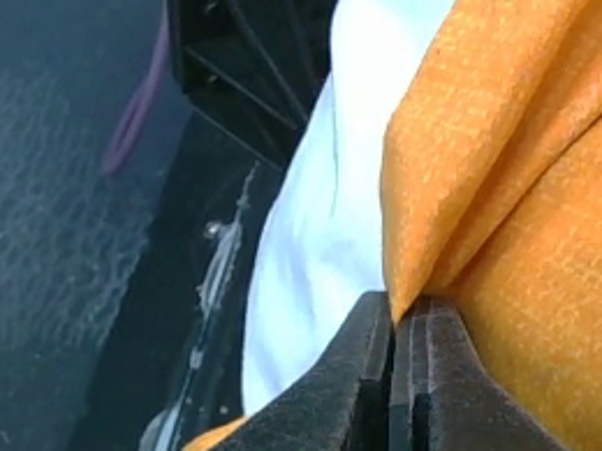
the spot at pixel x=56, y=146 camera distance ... 66 cm
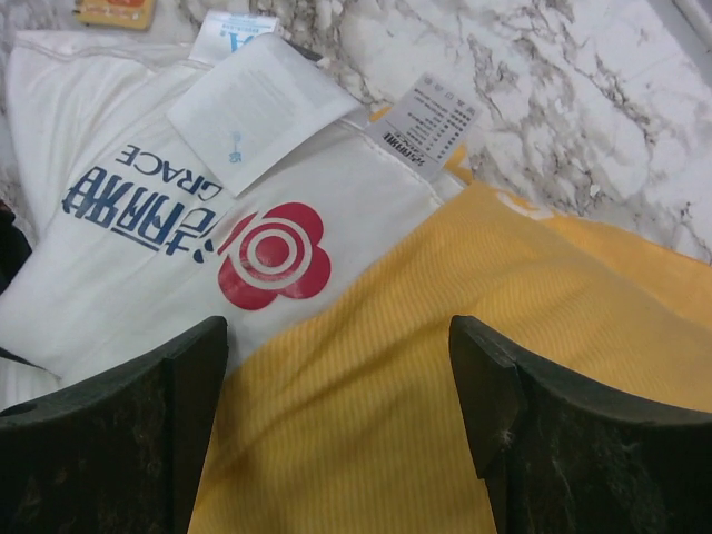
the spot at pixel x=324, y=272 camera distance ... 16 cm
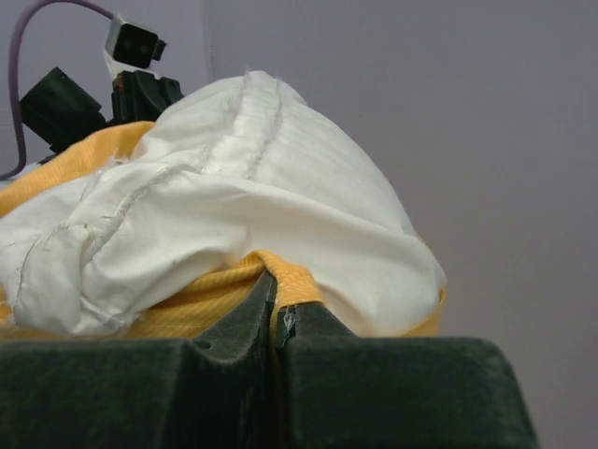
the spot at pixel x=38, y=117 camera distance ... 40 cm
